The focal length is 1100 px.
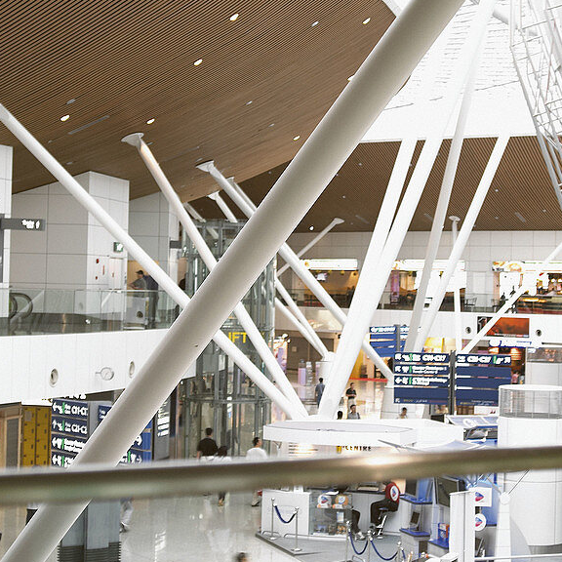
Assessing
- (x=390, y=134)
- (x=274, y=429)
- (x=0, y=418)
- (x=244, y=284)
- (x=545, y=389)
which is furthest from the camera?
(x=390, y=134)

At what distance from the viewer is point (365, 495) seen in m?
3.92

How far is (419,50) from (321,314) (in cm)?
6936

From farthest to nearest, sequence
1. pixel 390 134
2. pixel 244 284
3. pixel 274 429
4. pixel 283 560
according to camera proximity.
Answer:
pixel 390 134
pixel 274 429
pixel 244 284
pixel 283 560

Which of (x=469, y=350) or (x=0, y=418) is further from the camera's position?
(x=469, y=350)

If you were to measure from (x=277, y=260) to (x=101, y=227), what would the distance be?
101 ft

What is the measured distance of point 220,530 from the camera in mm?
2626

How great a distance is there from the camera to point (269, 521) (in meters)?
2.59

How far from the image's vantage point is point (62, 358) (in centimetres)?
3069

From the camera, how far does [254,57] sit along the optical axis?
3241 cm

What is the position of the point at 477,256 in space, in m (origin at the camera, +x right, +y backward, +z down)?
(13.36, -74.04, -1.69)

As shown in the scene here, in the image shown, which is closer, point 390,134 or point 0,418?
point 0,418

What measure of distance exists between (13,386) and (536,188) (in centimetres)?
4329

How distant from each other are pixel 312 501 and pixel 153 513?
1.64 ft

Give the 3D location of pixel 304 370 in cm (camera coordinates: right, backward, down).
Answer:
(142, -6453, 523)

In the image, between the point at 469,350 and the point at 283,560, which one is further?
the point at 469,350

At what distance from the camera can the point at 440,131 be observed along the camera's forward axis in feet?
95.7

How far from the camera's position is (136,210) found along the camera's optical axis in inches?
1985

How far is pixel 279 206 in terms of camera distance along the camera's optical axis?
8.29 m

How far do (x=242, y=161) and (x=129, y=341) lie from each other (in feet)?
61.2

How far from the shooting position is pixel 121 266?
43.3 meters

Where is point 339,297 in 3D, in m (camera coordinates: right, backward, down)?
(4.17, -78.57, 1.15)

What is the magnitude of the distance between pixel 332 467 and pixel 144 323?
34112 millimetres
